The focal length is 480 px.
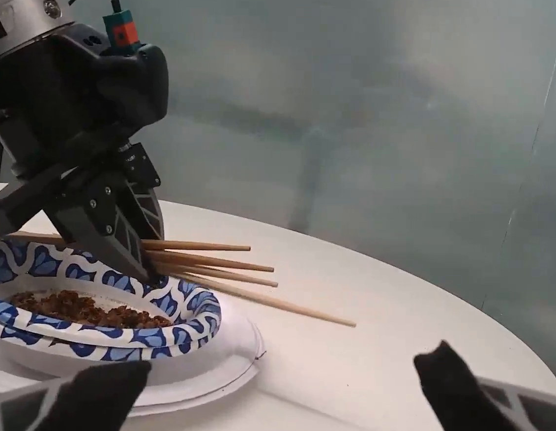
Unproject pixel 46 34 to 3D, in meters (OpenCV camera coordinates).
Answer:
(-0.121, -0.096, 0.243)

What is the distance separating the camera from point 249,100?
110.3 cm

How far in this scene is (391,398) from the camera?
37.2 cm

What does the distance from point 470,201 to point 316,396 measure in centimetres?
73.2

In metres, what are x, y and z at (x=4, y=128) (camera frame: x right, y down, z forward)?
(-0.152, -0.050, 0.256)

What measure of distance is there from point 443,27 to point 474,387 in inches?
39.61

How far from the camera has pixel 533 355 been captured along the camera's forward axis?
1.821ft

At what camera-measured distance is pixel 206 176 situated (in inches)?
45.39

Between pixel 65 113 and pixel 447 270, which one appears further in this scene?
pixel 447 270

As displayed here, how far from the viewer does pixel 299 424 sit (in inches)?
12.10

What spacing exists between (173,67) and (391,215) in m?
0.626

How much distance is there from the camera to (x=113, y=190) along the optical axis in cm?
29.2

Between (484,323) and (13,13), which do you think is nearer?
(13,13)

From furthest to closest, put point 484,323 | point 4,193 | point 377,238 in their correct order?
point 377,238 > point 484,323 > point 4,193

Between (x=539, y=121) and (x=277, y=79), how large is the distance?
555 mm

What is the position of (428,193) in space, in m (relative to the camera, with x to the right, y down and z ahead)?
(0.314, -0.051, 0.990)

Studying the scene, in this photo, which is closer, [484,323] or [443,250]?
[484,323]

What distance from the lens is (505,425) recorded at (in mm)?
79

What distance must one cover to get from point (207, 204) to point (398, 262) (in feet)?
1.546

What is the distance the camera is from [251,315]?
1.599 feet

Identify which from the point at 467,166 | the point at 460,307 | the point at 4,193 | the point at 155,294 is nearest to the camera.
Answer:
the point at 4,193

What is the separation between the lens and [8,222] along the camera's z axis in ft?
0.802

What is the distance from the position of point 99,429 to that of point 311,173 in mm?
992
